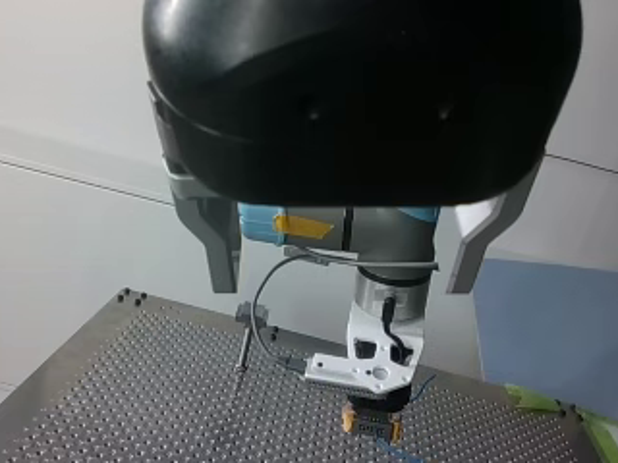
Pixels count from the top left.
I'm trying to figure out if the point at 275,442 or the point at 566,290 is closer to the camera. Which?

point at 275,442

Measure the straight-line distance from the point at 10,70 to the point at 344,309. Give it in m. No need to be exact. Leave out the unit.

1.1

how far is it the point at 60,49 to the point at 566,290
Give it in m. No need to be exact. Leave out the unit.

1.4

What's the as-the-crow-flies distance from the point at 84,317 to the point at 275,442 (m)? No need to be exact. Leave out the unit.

1.0

In this picture, how far from the camera is the point at 344,309 (m)? No need to be exact. Leave out the unit.

1.5

camera to the point at 60,49 distance pls
Give it in m. No need to be exact. Leave out the unit.

1.6

camera to the point at 84,317 distance pls
Give it in m. No need to be exact. Leave out the unit.

1.6

